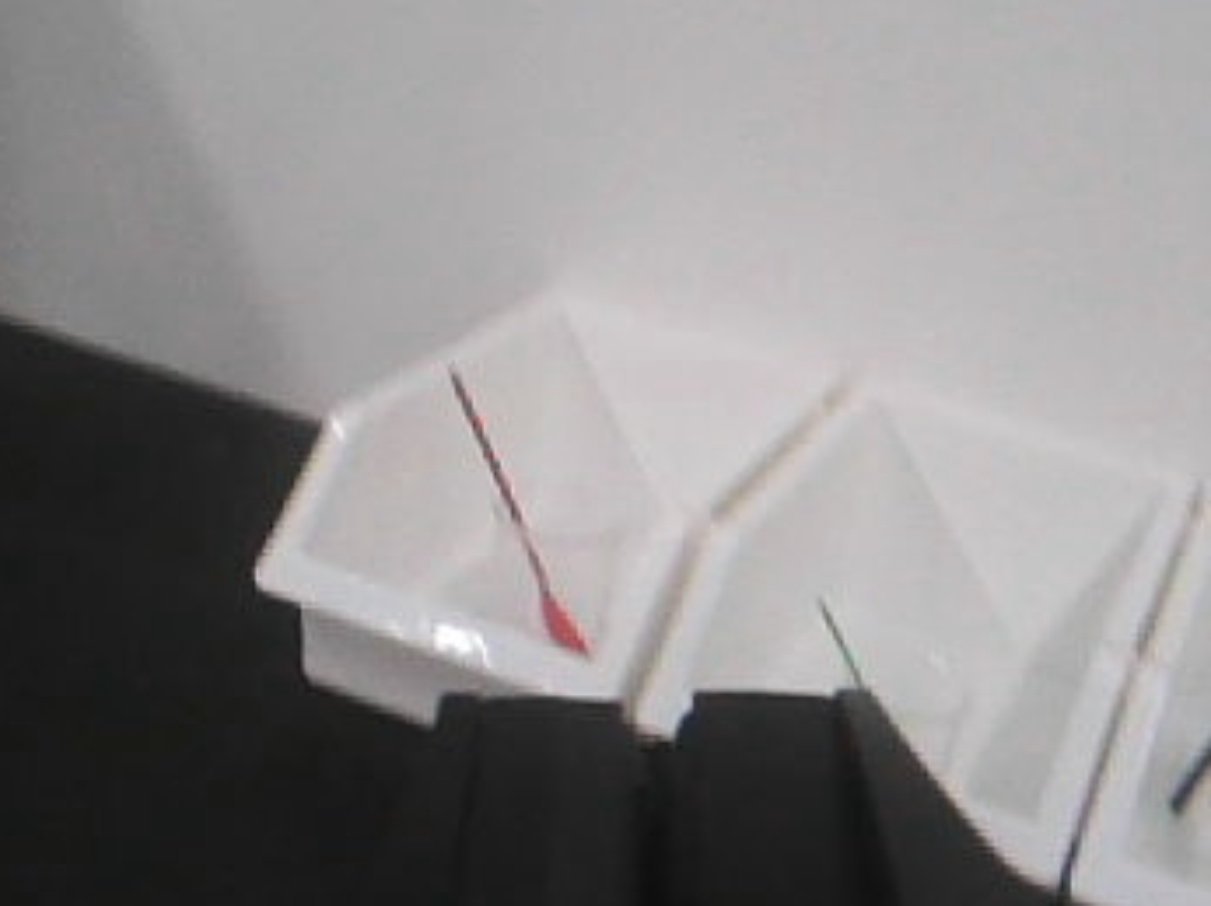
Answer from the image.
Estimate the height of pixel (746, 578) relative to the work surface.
~88 millimetres.
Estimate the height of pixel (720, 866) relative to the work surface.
~331 millimetres.
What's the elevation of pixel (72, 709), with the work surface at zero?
~0 millimetres.
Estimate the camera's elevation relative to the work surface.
~395 millimetres.
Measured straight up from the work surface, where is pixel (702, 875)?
~331 millimetres.
